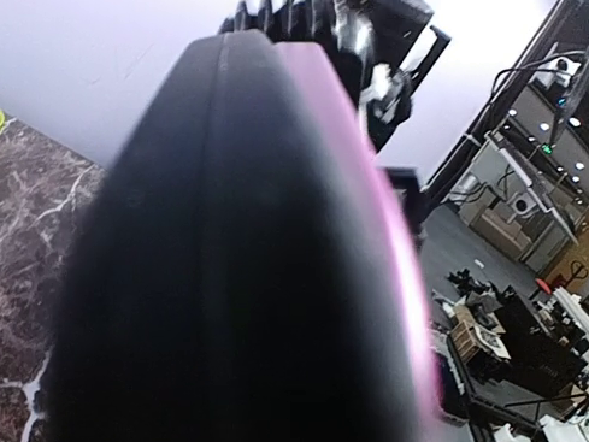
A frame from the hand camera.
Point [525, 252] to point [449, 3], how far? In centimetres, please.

481 centimetres

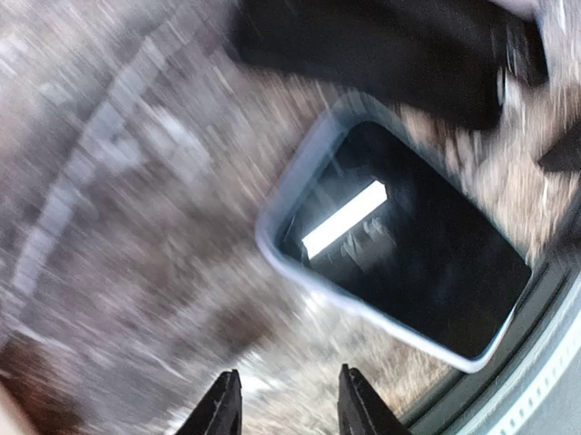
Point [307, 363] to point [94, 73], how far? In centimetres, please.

18 centimetres

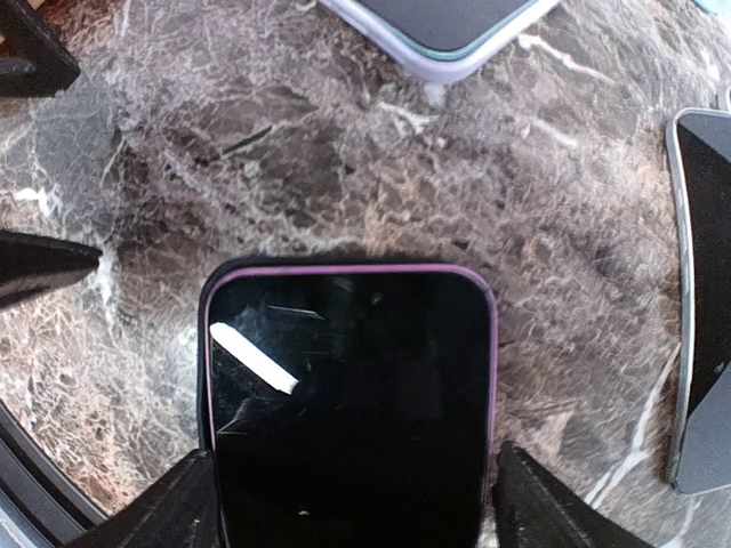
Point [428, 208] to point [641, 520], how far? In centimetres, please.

15 centimetres

